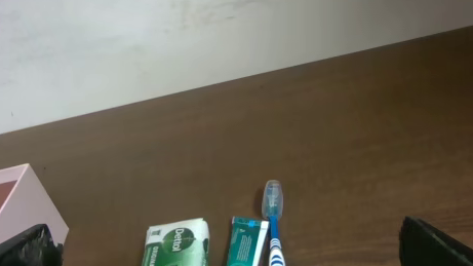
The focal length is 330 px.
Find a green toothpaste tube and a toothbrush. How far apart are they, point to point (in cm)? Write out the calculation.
Green toothpaste tube: pixel (247, 237), depth: about 29.0 cm
Toothbrush: pixel (272, 199), depth: about 31.1 cm
Difference in the image plane: about 3.8 cm
Depth difference = 31.1 - 29.0 = 2.1 cm
Distance = sqrt(difference in the image plane^2 + depth difference^2) = sqrt(3.8^2 + 2.1^2) = 4.3 cm
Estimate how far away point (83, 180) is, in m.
0.442
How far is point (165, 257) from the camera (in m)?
0.266
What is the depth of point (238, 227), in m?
0.303
